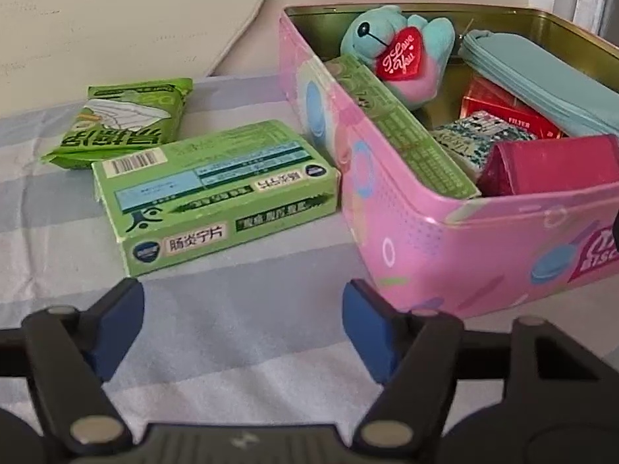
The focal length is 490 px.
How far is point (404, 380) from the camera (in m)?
0.072
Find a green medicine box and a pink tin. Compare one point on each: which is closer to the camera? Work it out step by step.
Green medicine box: pixel (218, 195), depth ≈ 25.2 cm
Pink tin: pixel (550, 238), depth ≈ 18.7 cm
Compare the depths: 18.7 < 25.2
Closer: pink tin
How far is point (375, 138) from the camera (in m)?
0.218
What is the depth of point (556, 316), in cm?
20.3
